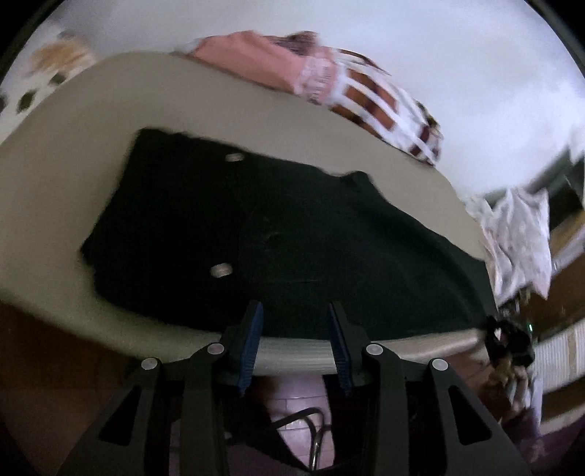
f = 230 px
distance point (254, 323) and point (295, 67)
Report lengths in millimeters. 480 millimeters.
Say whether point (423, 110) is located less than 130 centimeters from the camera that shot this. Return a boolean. True
